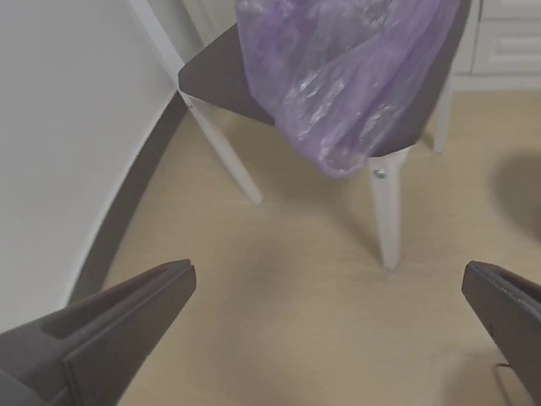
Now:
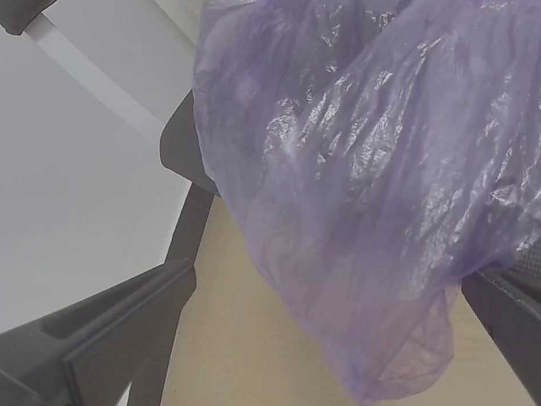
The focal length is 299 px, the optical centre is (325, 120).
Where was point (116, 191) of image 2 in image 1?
[91, 119]
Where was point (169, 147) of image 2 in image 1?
[190, 80]
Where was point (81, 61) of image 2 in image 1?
[146, 7]
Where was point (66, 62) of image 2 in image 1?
[138, 5]
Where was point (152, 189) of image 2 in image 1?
[119, 126]
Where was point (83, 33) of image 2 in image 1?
out of view
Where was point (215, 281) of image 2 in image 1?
[158, 215]
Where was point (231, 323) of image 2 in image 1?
[170, 250]
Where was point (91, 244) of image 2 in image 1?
[61, 160]
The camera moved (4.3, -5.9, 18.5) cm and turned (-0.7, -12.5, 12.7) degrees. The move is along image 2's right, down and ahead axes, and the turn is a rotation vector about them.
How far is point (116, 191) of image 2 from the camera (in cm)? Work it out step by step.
Same point in image 1: (91, 119)
Lens distortion: too large to triangulate
Estimated depth ≈ 61.6 cm
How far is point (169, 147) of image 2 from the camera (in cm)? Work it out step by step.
Same point in image 1: (190, 80)
Lens distortion: too large to triangulate
Estimated depth ≈ 26.4 cm
